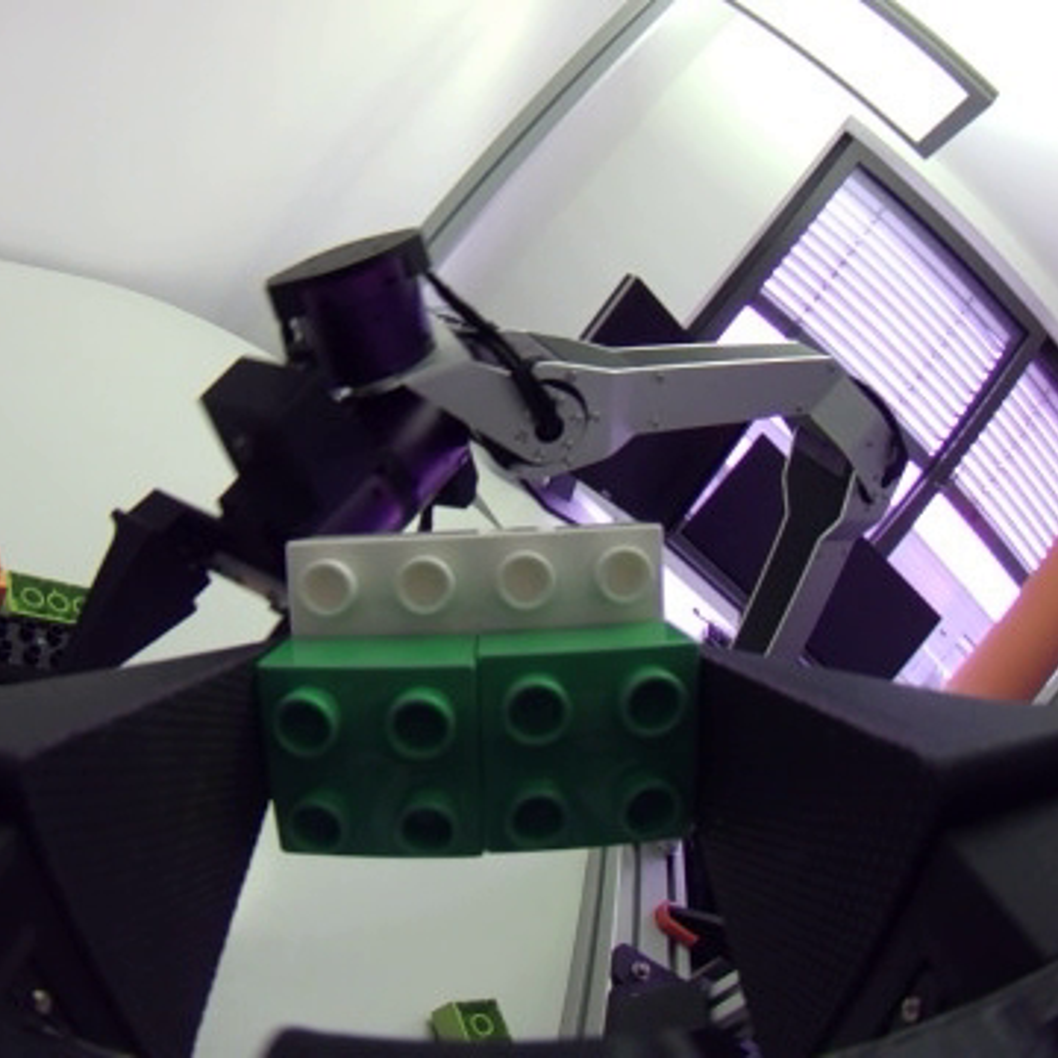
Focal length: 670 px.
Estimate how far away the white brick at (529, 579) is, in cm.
11.7
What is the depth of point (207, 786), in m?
0.077
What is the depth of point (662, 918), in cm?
38.9
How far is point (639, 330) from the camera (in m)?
1.425
